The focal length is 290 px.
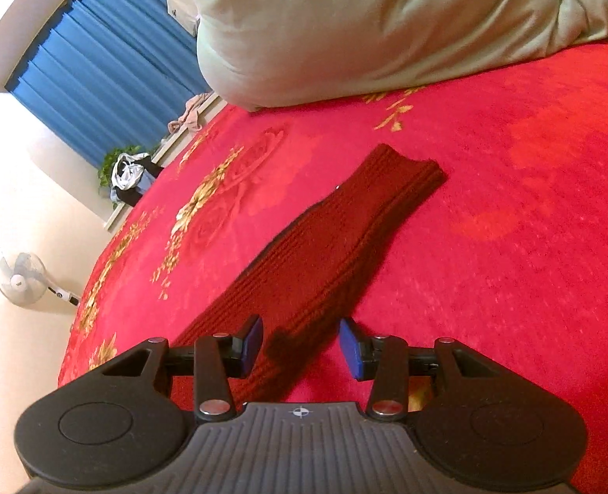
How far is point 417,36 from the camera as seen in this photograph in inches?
8.68

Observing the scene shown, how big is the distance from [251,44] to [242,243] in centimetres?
26.3

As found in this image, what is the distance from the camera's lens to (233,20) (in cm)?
27.9

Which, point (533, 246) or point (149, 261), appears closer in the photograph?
point (533, 246)

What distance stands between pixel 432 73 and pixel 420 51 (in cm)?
3.1

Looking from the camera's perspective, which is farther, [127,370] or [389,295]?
[389,295]

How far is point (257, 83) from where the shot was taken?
16.72 inches

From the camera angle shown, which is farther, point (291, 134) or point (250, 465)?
point (291, 134)

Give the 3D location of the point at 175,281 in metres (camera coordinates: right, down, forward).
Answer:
(-0.177, 0.047, 0.376)

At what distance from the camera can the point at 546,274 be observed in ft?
0.344

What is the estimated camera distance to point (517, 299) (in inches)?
4.32

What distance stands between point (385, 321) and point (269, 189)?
9.55 inches

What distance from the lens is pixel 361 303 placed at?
0.169 meters

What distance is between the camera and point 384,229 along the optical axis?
181 mm

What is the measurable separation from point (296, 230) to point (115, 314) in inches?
19.30

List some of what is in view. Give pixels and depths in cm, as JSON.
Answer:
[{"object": "outstretched sleeve", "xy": [344, 242], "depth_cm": 18.5}, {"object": "pale green pillow", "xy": [383, 42], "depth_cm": 24.4}]

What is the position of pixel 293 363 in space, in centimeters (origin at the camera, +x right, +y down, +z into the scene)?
(-0.6, 6.7, 16.0)

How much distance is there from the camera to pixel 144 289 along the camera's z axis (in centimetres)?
45.1
